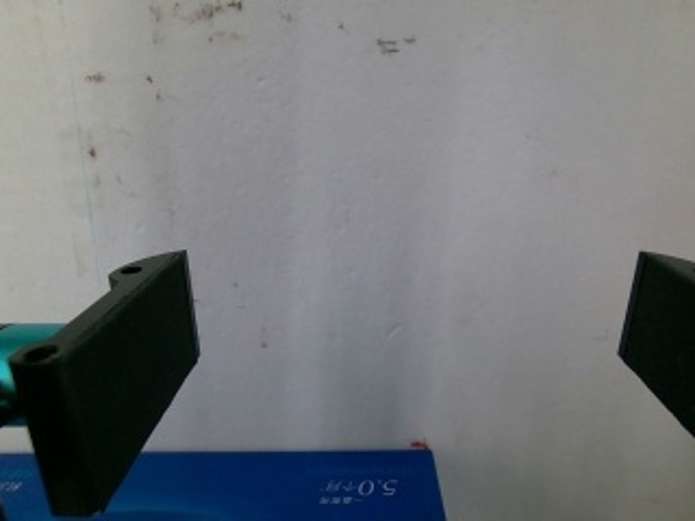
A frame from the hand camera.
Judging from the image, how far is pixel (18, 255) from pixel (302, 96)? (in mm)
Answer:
153
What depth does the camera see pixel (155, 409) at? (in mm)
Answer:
86
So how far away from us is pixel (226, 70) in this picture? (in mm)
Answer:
203
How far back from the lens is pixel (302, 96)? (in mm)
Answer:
204
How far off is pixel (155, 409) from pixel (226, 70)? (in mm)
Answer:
161
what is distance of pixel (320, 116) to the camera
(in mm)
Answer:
205
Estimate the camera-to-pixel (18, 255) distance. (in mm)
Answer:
226
